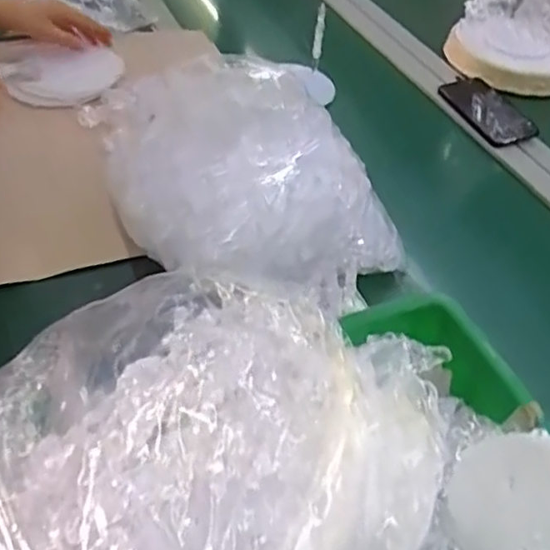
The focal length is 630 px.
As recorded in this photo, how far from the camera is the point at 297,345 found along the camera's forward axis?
0.40 metres

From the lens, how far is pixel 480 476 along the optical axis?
0.39m

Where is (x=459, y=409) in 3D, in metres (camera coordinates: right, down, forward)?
(0.139, 0.100, 0.477)

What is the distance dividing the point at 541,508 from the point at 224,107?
48.3 centimetres

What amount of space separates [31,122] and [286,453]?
0.65m

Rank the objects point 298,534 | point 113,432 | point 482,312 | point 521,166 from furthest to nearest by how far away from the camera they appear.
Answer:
point 482,312
point 521,166
point 113,432
point 298,534

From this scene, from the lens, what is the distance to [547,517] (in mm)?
364

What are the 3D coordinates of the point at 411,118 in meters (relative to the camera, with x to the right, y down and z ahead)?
(0.250, -0.287, 1.132)

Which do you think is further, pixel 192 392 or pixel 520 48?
pixel 520 48

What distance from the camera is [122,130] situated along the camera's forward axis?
2.560 ft

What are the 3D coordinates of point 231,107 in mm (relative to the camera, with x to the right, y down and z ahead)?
(-47, -180, 668)

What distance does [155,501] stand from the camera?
31.4 cm

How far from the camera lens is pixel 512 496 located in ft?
1.24

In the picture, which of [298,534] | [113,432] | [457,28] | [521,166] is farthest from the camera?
[457,28]

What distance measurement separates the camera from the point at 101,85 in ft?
2.73

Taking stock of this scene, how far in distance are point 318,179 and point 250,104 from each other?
6.22 inches

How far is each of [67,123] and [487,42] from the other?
639 mm

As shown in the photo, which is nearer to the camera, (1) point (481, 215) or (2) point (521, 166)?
(2) point (521, 166)

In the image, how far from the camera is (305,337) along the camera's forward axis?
40.5 cm

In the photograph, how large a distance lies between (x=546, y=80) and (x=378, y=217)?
49.2cm

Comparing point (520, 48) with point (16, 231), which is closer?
point (16, 231)

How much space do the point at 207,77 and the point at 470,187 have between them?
694 millimetres

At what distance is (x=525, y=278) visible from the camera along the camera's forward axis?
52.04 inches
